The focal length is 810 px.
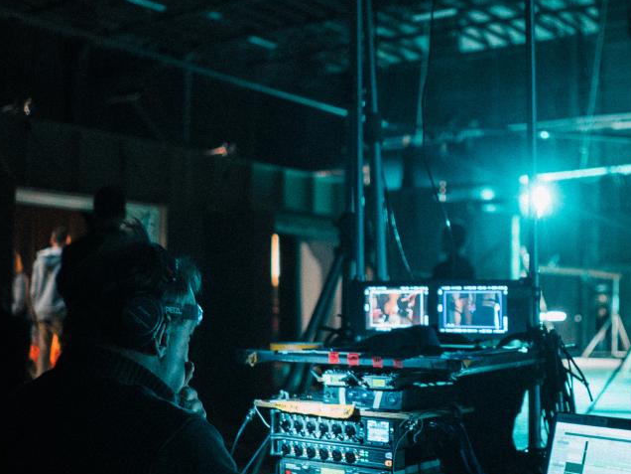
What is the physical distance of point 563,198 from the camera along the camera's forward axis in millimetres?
14609

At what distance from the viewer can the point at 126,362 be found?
1447 mm

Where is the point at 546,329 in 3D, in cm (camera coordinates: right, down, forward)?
(85, 34, 289)

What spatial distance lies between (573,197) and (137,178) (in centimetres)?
851

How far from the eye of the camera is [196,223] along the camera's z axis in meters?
10.2

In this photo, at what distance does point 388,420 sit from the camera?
2353 mm

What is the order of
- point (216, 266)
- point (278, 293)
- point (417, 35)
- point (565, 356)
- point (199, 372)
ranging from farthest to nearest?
1. point (417, 35)
2. point (278, 293)
3. point (216, 266)
4. point (199, 372)
5. point (565, 356)

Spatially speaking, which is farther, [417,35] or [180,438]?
[417,35]

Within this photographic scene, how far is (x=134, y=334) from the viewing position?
56.7 inches

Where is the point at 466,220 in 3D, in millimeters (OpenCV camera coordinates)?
(2456, -276, 12967)

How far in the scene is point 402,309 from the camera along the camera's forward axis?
121 inches

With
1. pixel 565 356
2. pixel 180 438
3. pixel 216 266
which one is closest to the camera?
pixel 180 438

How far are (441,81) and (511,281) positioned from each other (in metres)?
13.1

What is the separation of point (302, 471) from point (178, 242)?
7.51 metres

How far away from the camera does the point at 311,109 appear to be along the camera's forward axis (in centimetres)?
1544

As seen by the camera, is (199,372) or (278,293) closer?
(199,372)

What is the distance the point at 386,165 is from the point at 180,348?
6574 millimetres

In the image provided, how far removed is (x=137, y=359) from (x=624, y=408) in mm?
8136

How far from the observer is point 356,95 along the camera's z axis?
3.52 metres

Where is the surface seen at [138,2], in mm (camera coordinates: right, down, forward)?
(-2456, -3278, 11867)

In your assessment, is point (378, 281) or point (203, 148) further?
point (203, 148)

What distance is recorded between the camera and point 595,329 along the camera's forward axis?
14.5 meters

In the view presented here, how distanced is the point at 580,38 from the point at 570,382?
12.4 meters
